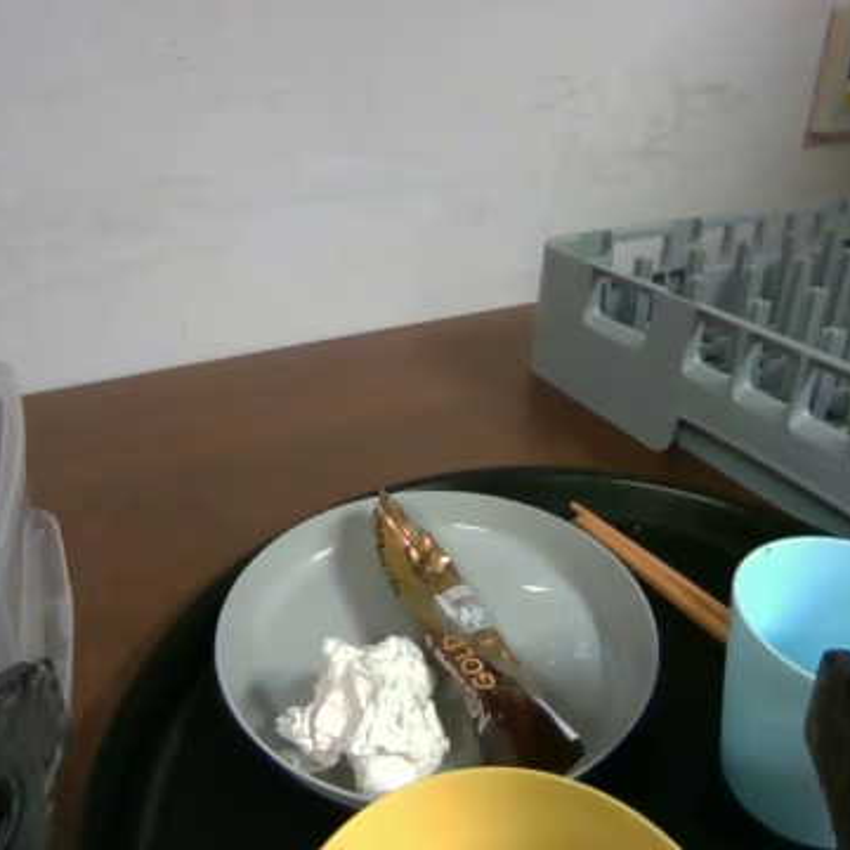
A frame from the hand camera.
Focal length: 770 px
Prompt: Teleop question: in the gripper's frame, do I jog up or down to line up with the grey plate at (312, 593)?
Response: down

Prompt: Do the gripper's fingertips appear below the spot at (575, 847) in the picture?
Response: nope

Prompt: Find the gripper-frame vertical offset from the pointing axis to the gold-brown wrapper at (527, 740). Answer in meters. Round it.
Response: down 0.14

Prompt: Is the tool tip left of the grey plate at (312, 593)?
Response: nope

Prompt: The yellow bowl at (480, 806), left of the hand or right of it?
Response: right

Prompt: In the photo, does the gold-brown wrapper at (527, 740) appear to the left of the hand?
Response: nope

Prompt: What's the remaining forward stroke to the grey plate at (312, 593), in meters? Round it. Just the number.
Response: 0.22

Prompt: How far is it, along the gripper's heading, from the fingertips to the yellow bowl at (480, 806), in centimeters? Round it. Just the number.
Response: 9

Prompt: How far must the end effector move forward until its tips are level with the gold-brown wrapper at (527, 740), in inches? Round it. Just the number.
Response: 5

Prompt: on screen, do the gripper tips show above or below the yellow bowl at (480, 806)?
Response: above

